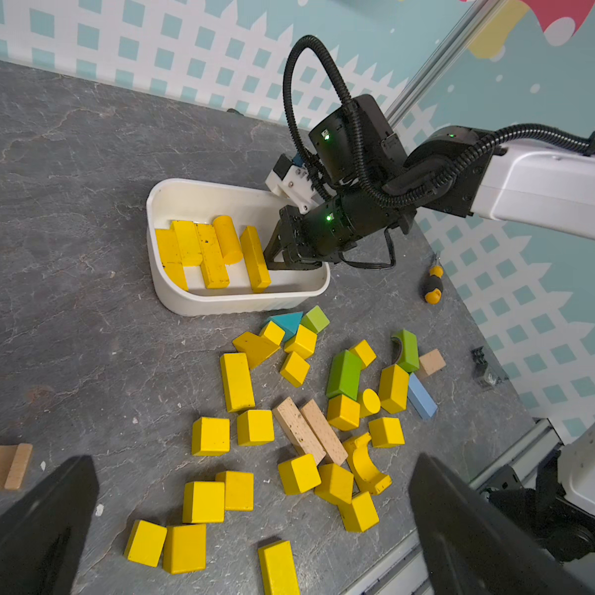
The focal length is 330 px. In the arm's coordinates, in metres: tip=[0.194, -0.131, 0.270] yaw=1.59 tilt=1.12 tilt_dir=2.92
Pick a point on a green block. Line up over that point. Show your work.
Green block: pixel (346, 362)
Going straight down, the gripper lands at: (115, 513)
Offset right in the picture: about 0.261 m
Offset up in the picture: about 0.166 m
Picture right, in the arm's axes = (cos(yaw), sin(yaw)) = (cos(1.59), sin(1.59)) = (-0.019, 1.000)
Picture up, in the arm's axes = (-sin(yaw), cos(yaw)) = (-1.000, -0.019)
Move = offset right * picture right + offset up * picture up = 0.261 * (-0.019, 1.000) + 0.166 * (-1.000, -0.019) = (-0.171, 0.258) m
Target = tip + move = (0.194, -0.131) + (-0.171, 0.258) = (0.023, 0.127) m
Distance to move = sqrt((-0.171)^2 + 0.258^2) = 0.310 m
Lined up to begin with (within 0.02 m)? 0.310 >= 0.02, so no
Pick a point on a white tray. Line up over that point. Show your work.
White tray: pixel (181, 199)
Going straight down, the gripper lands at: (115, 513)
Offset right in the picture: about 0.005 m
Offset up in the picture: about 0.316 m
Picture right, in the arm's axes = (cos(yaw), sin(yaw)) = (cos(1.59), sin(1.59)) = (-0.019, 1.000)
Picture up, in the arm's axes = (-sin(yaw), cos(yaw)) = (-1.000, -0.019)
Move = offset right * picture right + offset up * picture up = 0.005 * (-0.019, 1.000) + 0.316 * (-1.000, -0.019) = (-0.316, -0.001) m
Target = tip + move = (0.194, -0.131) + (-0.316, -0.001) = (-0.122, -0.132) m
Distance to move = sqrt((-0.316)^2 + (-0.001)^2) = 0.316 m
Lined up to begin with (within 0.02 m)? 0.316 >= 0.02, so no
